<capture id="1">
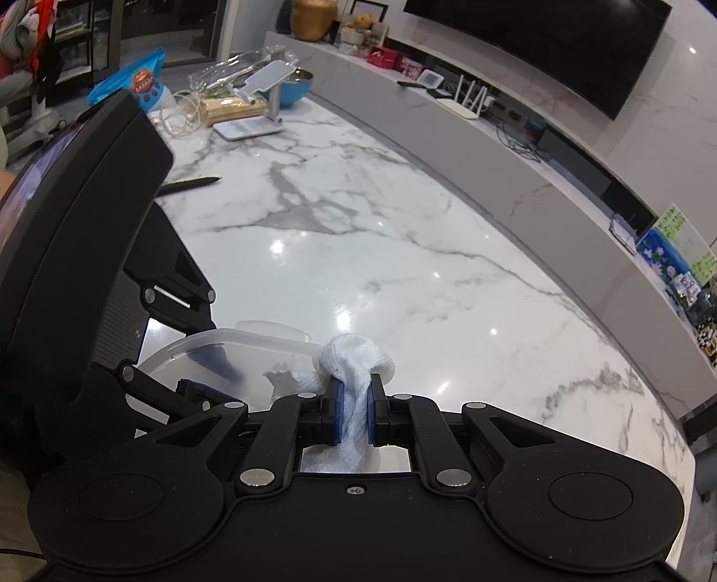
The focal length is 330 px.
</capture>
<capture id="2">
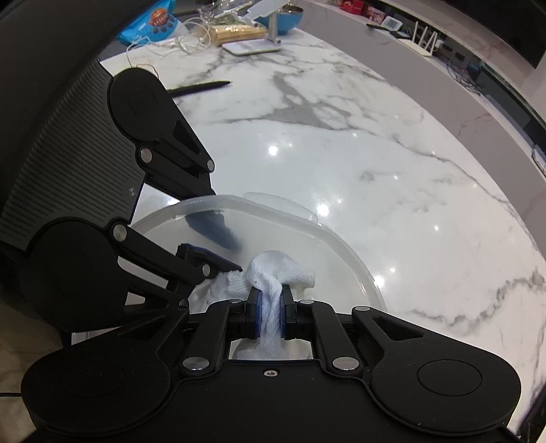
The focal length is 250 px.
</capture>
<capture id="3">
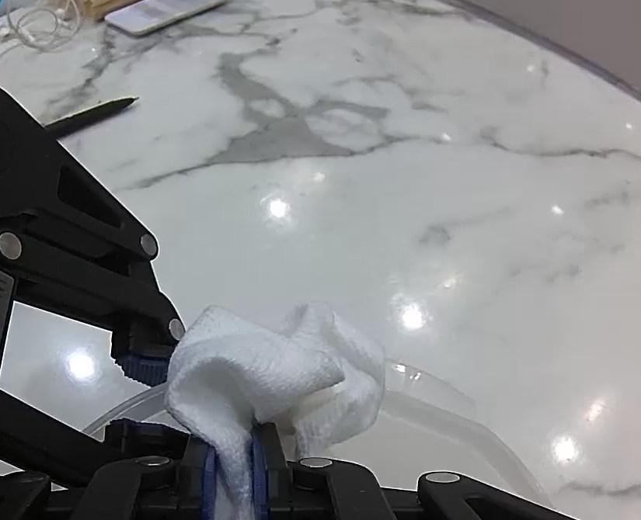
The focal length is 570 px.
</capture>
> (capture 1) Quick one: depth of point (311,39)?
1.627 meters
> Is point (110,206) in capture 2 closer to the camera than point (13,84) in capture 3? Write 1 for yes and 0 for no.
1
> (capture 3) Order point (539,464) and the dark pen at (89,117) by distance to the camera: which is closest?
Point (539,464)
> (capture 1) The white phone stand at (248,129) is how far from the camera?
0.450 meters
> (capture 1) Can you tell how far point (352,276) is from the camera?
0.326 meters
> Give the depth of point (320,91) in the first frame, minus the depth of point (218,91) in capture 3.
1.283 meters
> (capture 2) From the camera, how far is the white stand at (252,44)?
0.470 meters
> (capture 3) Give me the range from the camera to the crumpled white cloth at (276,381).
0.124 meters
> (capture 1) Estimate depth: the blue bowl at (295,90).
0.513 meters
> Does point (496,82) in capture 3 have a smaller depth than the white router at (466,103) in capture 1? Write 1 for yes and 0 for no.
1
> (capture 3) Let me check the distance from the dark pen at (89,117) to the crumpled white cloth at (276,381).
0.308 meters
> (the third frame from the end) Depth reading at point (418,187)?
0.482 meters
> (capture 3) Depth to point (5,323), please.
0.112 meters
